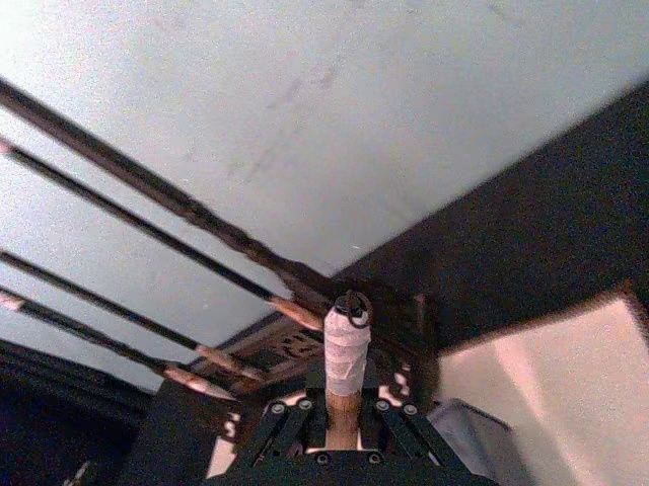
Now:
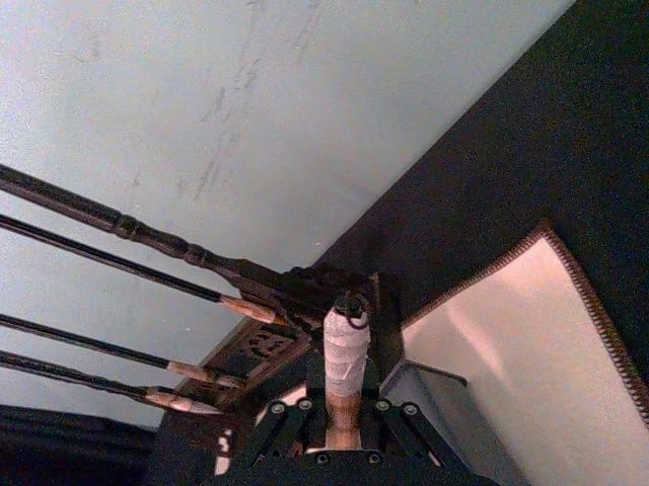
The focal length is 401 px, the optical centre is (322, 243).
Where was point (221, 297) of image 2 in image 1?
[272, 296]
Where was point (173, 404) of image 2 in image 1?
[191, 383]
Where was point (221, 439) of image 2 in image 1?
[229, 424]
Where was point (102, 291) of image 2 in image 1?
[131, 254]
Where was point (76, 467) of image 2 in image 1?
[72, 415]
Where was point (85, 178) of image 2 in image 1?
[139, 144]
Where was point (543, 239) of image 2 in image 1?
[619, 300]
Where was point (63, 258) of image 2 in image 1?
[100, 217]
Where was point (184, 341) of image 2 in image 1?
[199, 316]
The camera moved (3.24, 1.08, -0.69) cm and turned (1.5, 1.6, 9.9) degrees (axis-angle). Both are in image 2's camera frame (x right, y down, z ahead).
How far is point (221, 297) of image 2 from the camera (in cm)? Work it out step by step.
Same point in image 1: (272, 296)
Lens distortion: small
With the camera's turn undone = (272, 296) rotated by (-1.5, -1.6, -9.9) degrees = (271, 316)
Disparity in x = 271 - 221 = 50 px
Pixels from centre = 271 - 322 = -51 px
Depth = (focal length × move right - pixels from centre × move ahead) / disparity = (401 × 3.24 - (-51) × (-0.69)) / 50 = (1299.24 - 35.19) / 50 = 1264.05 / 50 = 25.3 cm
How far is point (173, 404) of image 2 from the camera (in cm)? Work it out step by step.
Same point in image 1: (191, 383)
Lens distortion: small
With the camera's turn undone = (191, 383) rotated by (-1.5, -1.6, -9.9) degrees = (205, 418)
Disparity in x = 205 - 173 = 32 px
Pixels from centre = 205 - 322 = -117 px
Depth = (focal length × move right - pixels from centre × move ahead) / disparity = (401 × 3.24 - (-117) × (-0.69)) / 32 = (1299.24 - 80.73) / 32 = 1218.51 / 32 = 38.1 cm
